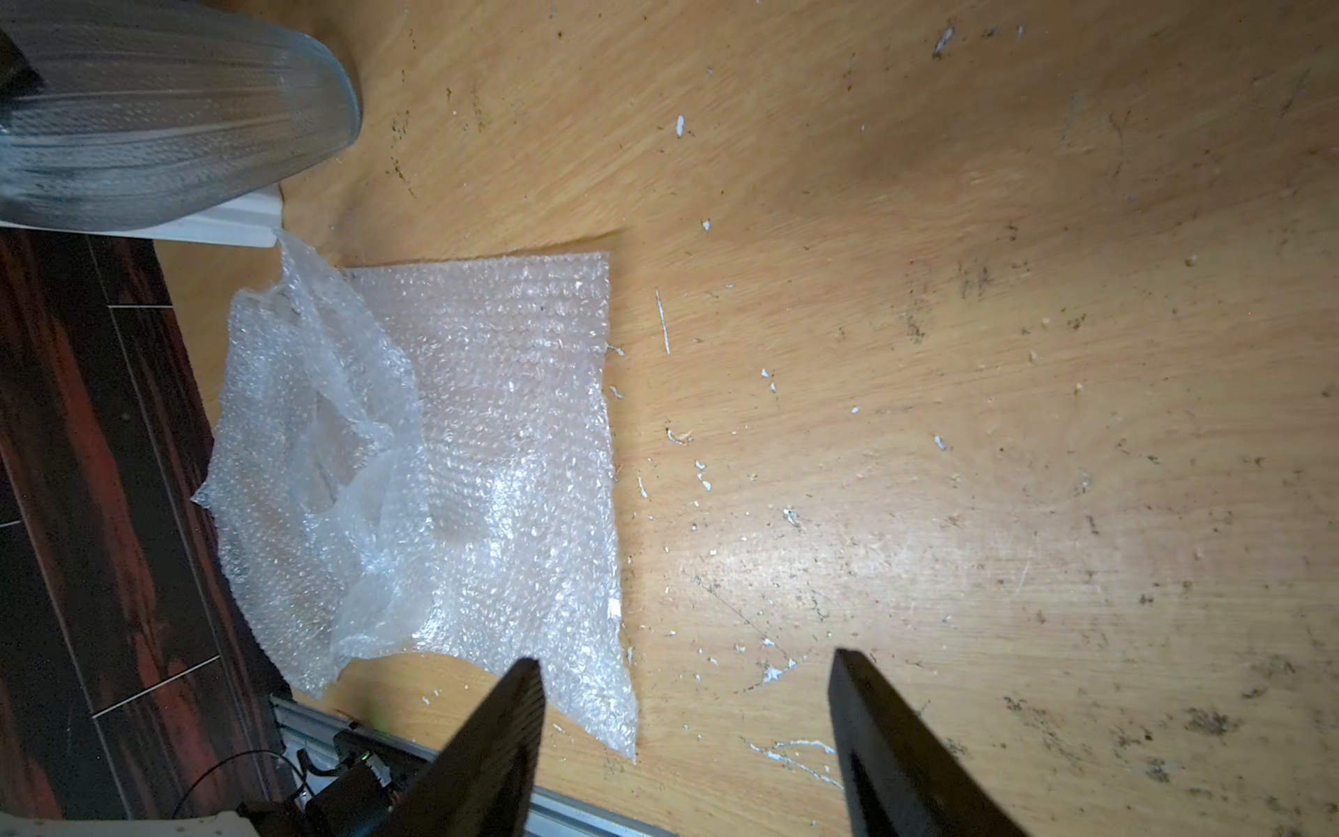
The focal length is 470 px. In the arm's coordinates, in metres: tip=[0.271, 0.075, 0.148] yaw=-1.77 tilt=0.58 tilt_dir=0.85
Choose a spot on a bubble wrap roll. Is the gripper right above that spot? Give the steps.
Bubble wrap roll: pixel (457, 545)
Where the gripper would land: (829, 480)
Gap right in the image ≈ -0.282 m
Gap up in the image ≈ -0.098 m
Image right, in the arm's axes = (cos(yaw), sin(yaw)) = (cos(-1.77), sin(-1.77)) = (-0.198, -0.980)
Image up, in the arm's axes = (-sin(yaw), cos(yaw)) = (0.980, -0.198)
Move = gap right × image right + gap up × image up = -0.282 × (-0.198, -0.980) + (-0.098) × (0.980, -0.198) = (-0.040, 0.296) m
Goal = tip + move = (0.271, 0.075) + (-0.040, 0.296) = (0.231, 0.371) m
Length of the move = √((-0.040)² + 0.296²) = 0.299 m
Lined up (within 0.02 m)? 0.299 ≥ 0.02, so no
